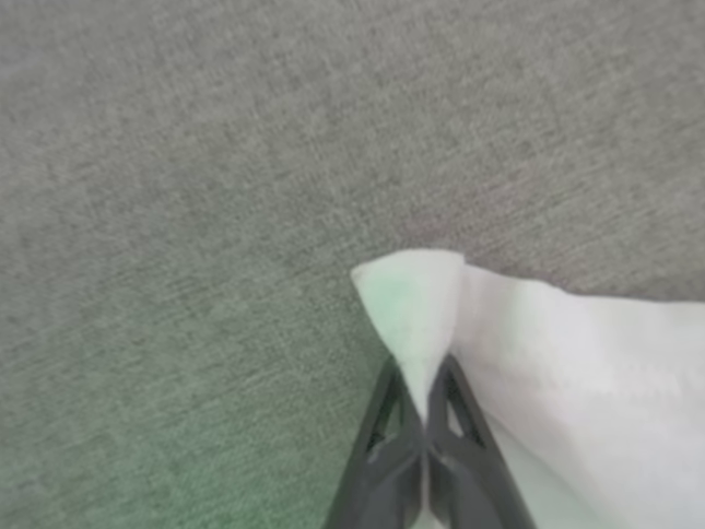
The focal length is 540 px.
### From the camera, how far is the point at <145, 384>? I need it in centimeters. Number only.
10.2

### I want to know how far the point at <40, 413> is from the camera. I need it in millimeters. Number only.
104

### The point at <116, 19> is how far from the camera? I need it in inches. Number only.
4.5

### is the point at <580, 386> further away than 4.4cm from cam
yes

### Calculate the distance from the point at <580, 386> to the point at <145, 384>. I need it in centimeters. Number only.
7.9

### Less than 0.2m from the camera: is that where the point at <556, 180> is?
yes

